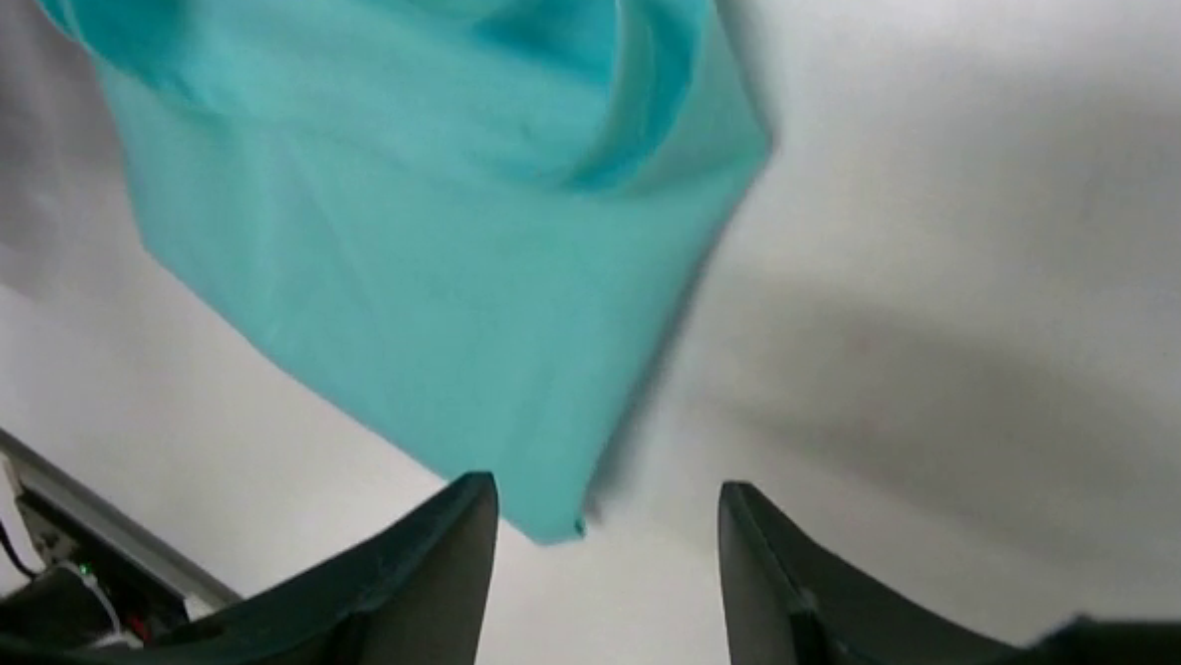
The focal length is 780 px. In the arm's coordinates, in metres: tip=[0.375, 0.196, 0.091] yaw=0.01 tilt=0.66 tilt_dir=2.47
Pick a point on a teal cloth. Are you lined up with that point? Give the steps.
Teal cloth: pixel (445, 156)
Going straight down, the gripper lands at: (766, 357)
Gap right in the image ≈ -0.088 m
Gap up in the image ≈ 0.046 m
Image right, in the arm's axes = (cos(yaw), sin(yaw)) = (cos(0.01), sin(0.01)) = (1.000, 0.010)
Image up, in the arm's axes = (-sin(yaw), cos(yaw)) = (-0.010, 1.000)
Move = gap right * image right + gap up * image up = -0.088 * (1.000, 0.010) + 0.046 * (-0.010, 1.000) = (-0.088, 0.045) m
Goal = tip + move = (0.375, 0.196) + (-0.088, 0.045) = (0.287, 0.241) m
Length of the move = sqrt((-0.088)^2 + 0.045^2) = 0.099 m
Lined up (within 0.02 m)? 0.099 >= 0.02, so no
